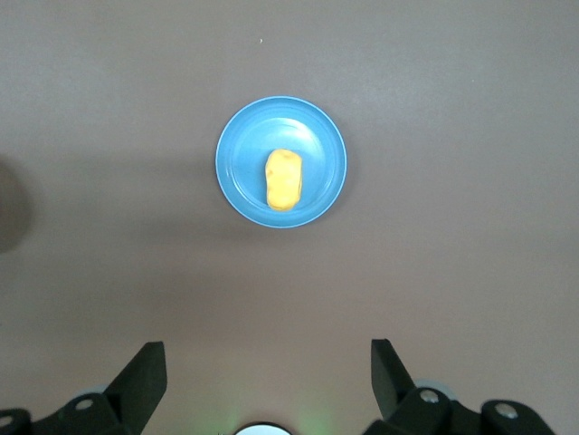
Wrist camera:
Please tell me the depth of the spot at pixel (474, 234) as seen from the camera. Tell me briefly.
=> That's 56.5 centimetres.
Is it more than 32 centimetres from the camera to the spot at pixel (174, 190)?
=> Yes.
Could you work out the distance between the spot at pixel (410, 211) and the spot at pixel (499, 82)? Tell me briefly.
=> That's roughly 22.6 centimetres.
